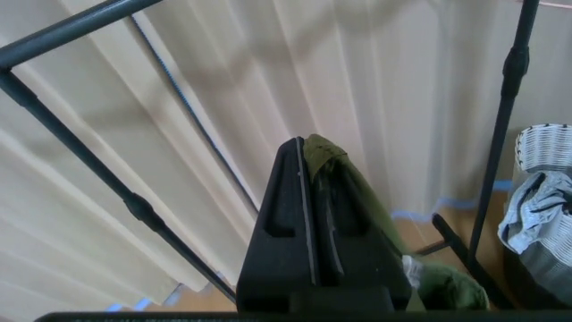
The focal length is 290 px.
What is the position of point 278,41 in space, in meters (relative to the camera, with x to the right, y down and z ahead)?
(-0.009, -0.267, 0.661)

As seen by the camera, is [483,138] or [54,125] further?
[483,138]

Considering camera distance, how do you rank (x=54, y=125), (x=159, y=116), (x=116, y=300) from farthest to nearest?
1. (x=116, y=300)
2. (x=159, y=116)
3. (x=54, y=125)

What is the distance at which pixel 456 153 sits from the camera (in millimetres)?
960

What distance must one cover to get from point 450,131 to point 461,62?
0.774 ft

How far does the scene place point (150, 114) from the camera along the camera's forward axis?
29.07 inches

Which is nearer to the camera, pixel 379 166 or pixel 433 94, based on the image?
pixel 433 94

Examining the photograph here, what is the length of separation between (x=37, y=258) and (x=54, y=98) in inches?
27.76

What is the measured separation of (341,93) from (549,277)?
2.324 feet

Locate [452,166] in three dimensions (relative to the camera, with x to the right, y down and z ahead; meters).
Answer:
(0.592, 0.026, 1.006)

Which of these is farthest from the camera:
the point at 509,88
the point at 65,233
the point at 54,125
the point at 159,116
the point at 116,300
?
the point at 116,300

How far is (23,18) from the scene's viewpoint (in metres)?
0.53

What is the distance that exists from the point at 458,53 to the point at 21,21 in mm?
936

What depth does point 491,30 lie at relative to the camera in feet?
2.27

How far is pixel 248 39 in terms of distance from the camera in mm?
604

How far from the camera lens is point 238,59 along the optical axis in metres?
0.65

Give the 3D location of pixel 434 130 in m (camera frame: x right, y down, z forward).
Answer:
(0.450, -0.086, 0.856)

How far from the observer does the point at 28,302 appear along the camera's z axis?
1.18 m

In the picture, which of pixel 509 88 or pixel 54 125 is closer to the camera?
pixel 54 125

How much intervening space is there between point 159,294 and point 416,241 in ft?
3.60

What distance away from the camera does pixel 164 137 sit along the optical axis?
0.78m

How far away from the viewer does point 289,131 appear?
76.7cm

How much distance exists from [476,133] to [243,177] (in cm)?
73.3
